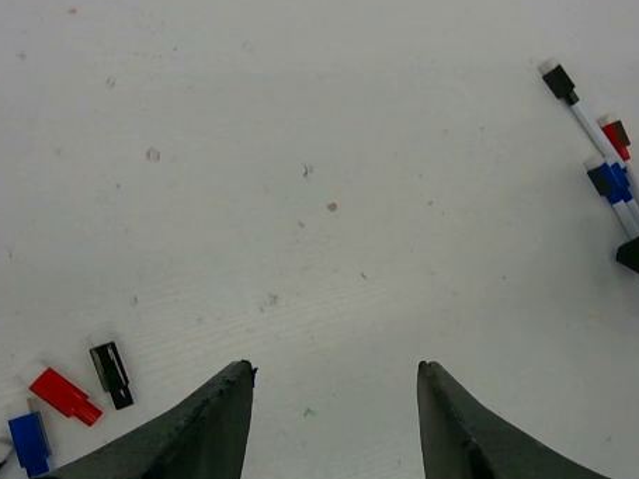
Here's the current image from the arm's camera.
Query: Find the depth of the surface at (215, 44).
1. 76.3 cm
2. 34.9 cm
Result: 2
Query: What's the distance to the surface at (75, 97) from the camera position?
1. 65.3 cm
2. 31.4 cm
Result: 2
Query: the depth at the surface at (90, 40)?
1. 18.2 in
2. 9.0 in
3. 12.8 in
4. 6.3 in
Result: 3
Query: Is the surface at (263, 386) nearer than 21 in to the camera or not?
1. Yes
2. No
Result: 1
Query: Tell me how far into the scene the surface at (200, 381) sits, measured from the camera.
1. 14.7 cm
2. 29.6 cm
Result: 2
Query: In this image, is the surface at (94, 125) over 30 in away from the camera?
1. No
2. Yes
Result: 1
